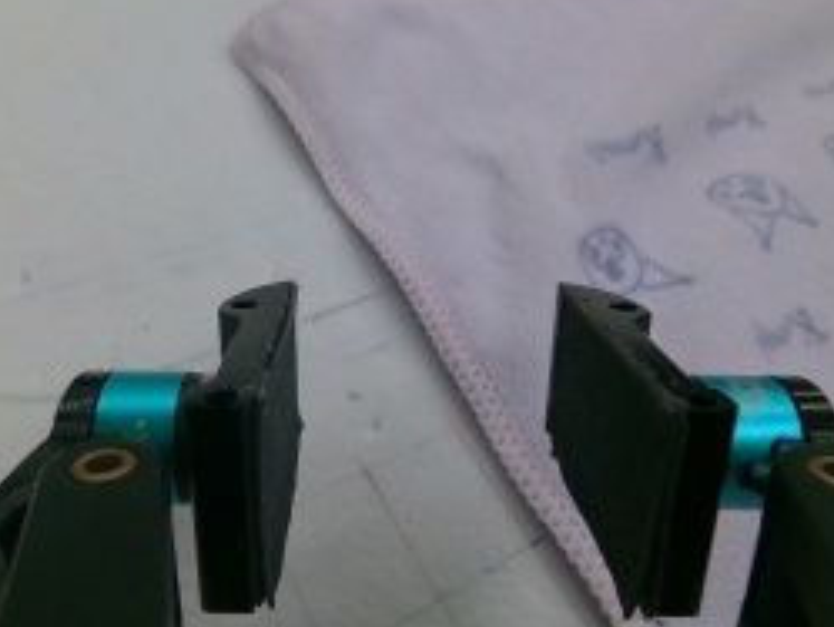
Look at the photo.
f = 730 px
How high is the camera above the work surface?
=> 11.4 centimeters
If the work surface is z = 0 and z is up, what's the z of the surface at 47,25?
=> 0.0 centimeters
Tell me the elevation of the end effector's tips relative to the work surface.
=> 2.3 centimeters
